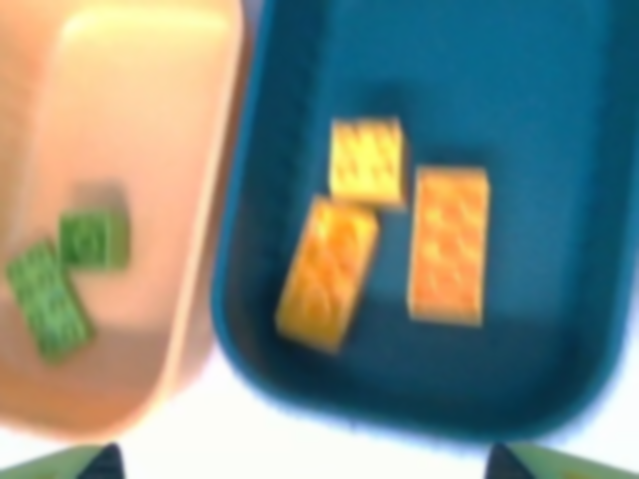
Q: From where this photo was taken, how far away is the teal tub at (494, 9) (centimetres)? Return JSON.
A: {"answer_cm": 32.8}
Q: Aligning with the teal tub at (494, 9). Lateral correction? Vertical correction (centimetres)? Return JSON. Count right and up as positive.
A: {"right_cm": 9.7, "up_cm": 2.8}
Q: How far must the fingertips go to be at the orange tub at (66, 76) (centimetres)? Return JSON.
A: {"answer_cm": 35.3}
